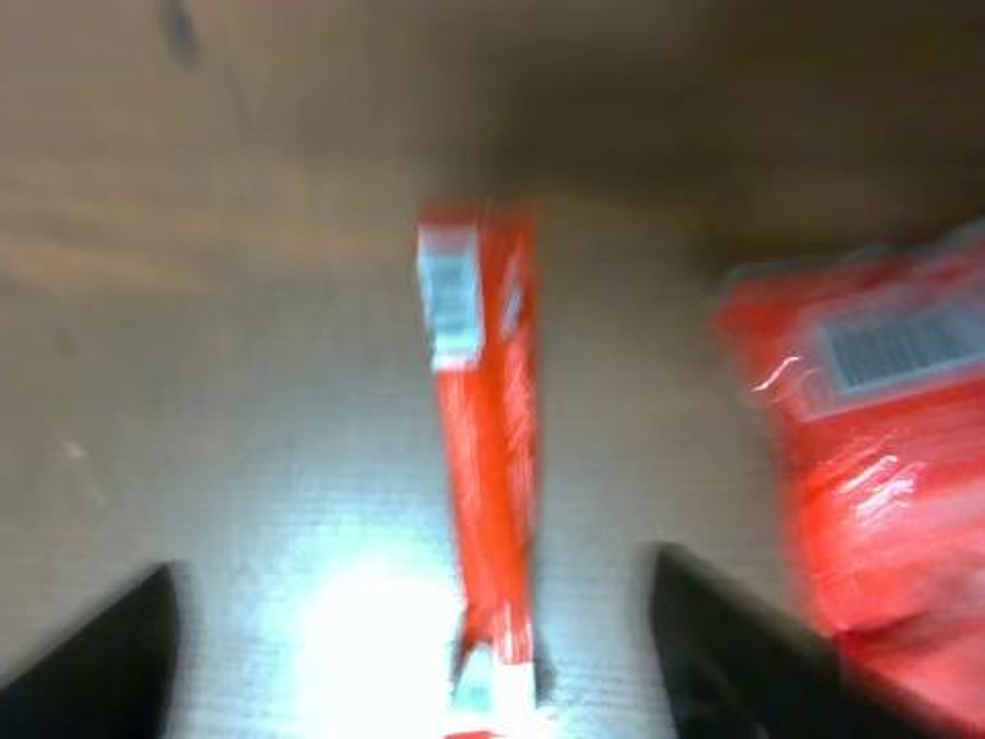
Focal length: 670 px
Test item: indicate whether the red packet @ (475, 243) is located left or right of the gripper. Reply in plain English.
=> Compared with the jaws, the red packet @ (475, 243) is off to the right.
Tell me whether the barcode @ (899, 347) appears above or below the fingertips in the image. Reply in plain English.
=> The barcode @ (899, 347) appears above the fingertips in the image.
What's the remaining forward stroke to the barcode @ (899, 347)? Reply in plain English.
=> Along where the gripper points, the separation between its tips and the barcode @ (899, 347) is 6.1cm.
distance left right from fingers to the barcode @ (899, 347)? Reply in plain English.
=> The left-right offset of the barcode @ (899, 347) with respect to the end effector is 10.9cm to the right.
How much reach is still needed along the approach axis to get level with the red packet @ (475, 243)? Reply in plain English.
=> The forward distance from the fingertips along the approach axis to the red packet @ (475, 243) is 10.7cm.
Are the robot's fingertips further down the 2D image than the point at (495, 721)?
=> No.
